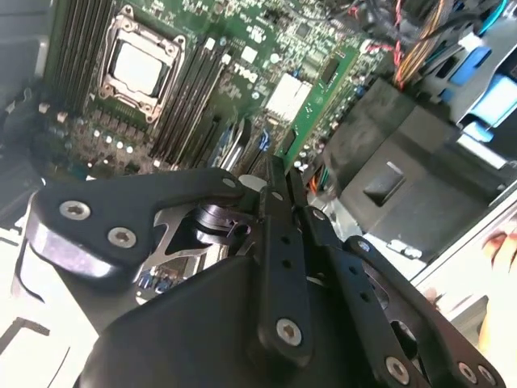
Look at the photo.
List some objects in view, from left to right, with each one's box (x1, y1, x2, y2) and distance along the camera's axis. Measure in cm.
- green motherboard: [45, 0, 385, 176]; 34.2 cm
- multicolored wire bundle: [309, 167, 330, 194]; 36.5 cm
- multicolored wire bundle: [393, 0, 453, 89]; 25.6 cm

